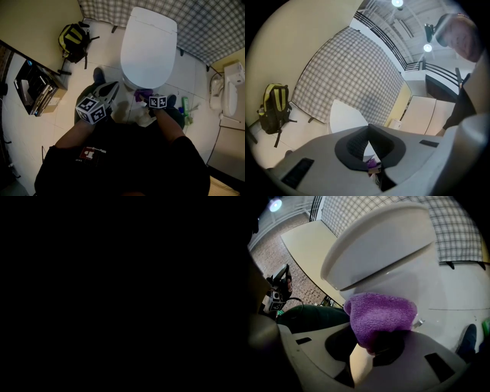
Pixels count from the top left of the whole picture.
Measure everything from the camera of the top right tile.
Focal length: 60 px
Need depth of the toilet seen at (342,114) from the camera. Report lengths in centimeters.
Maybe 45.6cm.
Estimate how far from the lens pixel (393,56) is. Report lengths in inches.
Roughly 92.1in.
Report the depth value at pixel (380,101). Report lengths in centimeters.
Looks like 119.8cm.
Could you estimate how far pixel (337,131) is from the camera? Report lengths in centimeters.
It's 24.7cm away.
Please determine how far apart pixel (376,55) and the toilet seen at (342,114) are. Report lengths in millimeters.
I'd say 1154mm.
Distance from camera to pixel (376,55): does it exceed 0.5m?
Yes
